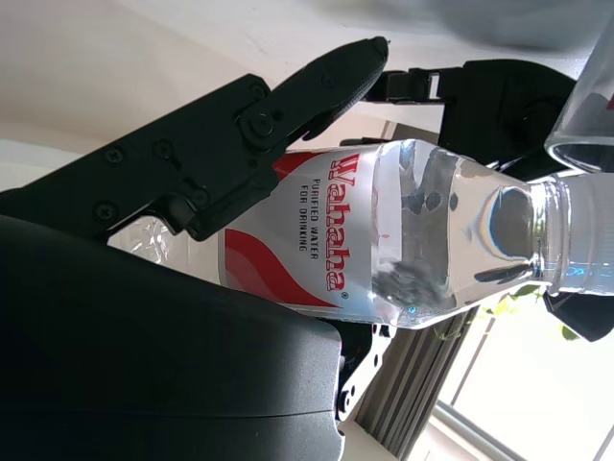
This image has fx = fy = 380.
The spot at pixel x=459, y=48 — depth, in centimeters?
26.9 cm.
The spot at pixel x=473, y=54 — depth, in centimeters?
27.1 cm.
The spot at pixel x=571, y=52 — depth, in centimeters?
21.9 cm.
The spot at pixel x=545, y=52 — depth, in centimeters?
22.9 cm.
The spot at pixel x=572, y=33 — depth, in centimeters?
19.8 cm.
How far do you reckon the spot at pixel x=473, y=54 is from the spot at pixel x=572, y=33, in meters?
0.079 m.
